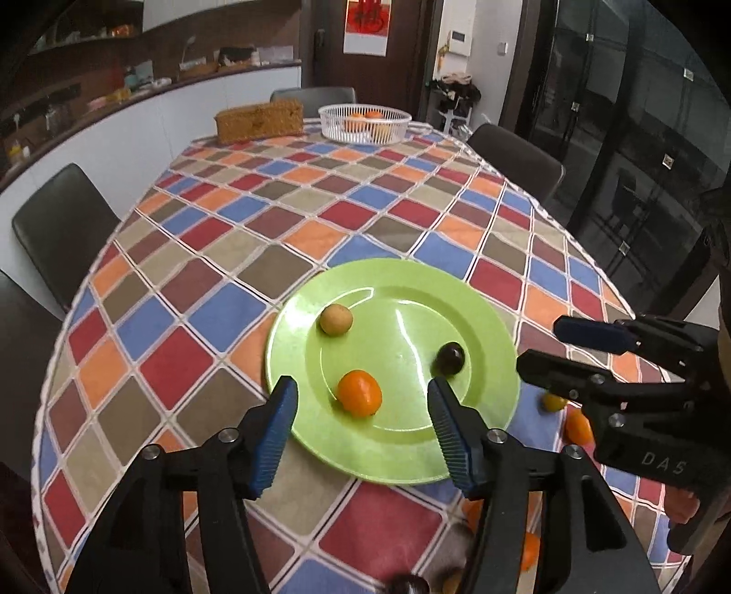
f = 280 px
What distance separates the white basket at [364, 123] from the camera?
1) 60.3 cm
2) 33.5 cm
1
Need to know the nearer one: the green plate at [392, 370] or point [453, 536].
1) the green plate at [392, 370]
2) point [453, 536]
2
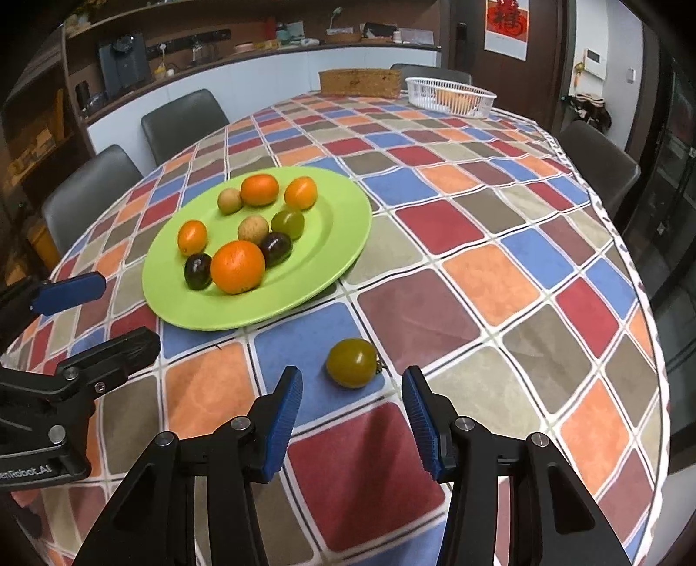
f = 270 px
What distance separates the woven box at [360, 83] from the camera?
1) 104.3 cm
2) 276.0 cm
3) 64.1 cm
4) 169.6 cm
3
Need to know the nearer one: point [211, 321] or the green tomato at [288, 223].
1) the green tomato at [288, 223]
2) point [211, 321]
2
